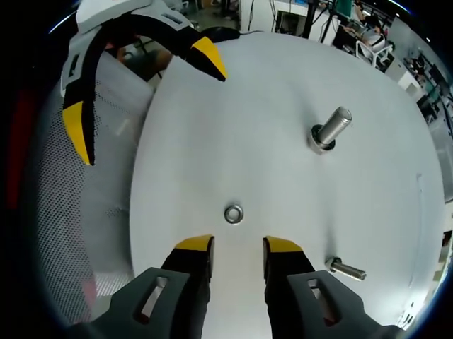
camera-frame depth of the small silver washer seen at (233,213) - 14.7 centimetres.
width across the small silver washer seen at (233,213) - 1.8 centimetres.
